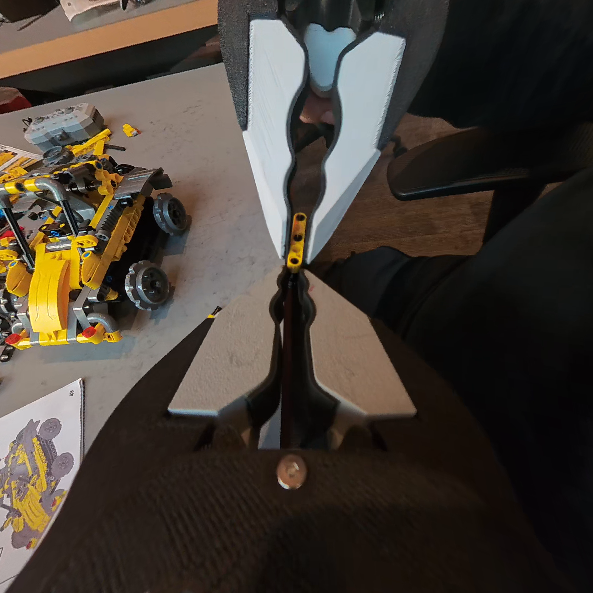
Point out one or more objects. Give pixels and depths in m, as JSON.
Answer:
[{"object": "chair armrest", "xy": [450, 176], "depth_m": 0.282}, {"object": "grey table", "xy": [204, 130], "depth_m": 0.354}]

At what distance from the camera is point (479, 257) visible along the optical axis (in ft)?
0.593

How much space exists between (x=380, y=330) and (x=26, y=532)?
0.231 metres

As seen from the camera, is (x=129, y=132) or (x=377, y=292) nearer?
(x=377, y=292)

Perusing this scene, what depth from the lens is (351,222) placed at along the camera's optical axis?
3.668 ft

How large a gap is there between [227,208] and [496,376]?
0.842 ft

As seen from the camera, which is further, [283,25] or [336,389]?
[283,25]

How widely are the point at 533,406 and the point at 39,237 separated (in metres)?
0.334

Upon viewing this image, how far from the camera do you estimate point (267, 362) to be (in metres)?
0.078

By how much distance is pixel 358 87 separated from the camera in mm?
108

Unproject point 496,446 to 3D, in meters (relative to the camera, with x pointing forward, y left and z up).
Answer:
(0.121, -0.095, -0.071)

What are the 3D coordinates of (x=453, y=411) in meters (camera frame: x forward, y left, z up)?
(0.065, -0.040, -0.029)

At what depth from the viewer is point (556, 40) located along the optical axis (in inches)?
6.94

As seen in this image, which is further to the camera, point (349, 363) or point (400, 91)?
point (400, 91)

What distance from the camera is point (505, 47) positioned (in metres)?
0.180

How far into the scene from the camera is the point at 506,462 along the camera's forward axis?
0.383ft

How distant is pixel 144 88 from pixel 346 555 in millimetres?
679

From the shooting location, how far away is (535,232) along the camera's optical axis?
154 mm
